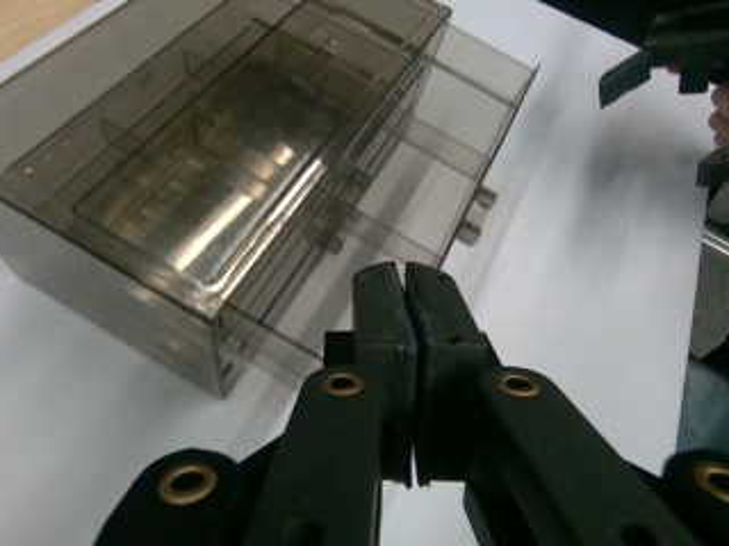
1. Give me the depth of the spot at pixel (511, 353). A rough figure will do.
31 centimeters.
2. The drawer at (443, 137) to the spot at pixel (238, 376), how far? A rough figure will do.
16 centimeters.
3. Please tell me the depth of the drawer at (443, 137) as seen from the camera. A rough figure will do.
26 centimeters.
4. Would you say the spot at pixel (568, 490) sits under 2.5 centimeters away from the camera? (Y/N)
N.
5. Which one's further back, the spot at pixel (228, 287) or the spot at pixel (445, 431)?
The spot at pixel (228, 287).
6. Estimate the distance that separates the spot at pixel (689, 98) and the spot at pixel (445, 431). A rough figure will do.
54 centimeters.
